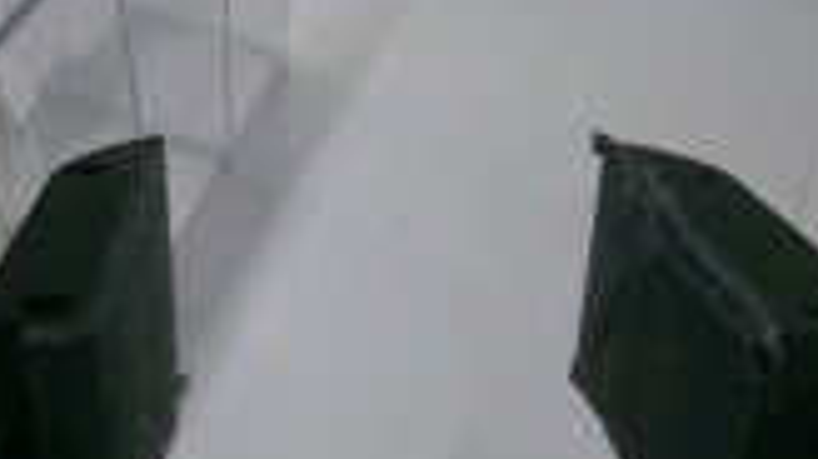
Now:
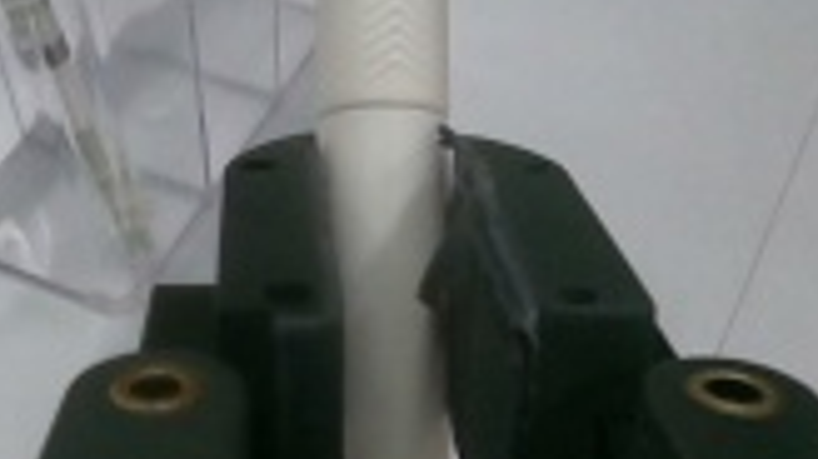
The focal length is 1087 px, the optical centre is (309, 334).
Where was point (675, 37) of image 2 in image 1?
[657, 81]
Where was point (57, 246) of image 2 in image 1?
out of view
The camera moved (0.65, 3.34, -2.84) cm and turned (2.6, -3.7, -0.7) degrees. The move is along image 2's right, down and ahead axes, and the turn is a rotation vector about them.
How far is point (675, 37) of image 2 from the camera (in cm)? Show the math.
Same point in image 1: (657, 81)
Lens distortion: small
Corrected for the turn = (657, 81) rotated by (-2.6, 3.7, 0.7) degrees = (735, 132)
Shift in y = 132 - 37 = 95 px
Pixels from centre = 132 - 334 = -202 px
Depth = (focal length · move down - pixels from centre · move ahead) / shift = (1087 · 3.34 - (-202) · (-2.84)) / 95 = (3630.58 - 573.68) / 95 = 3056.9 / 95 = 32.2 cm
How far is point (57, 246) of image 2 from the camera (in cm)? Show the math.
Same point in image 1: out of view, so can't triangulate
Estimated depth ≈ 25.5 cm
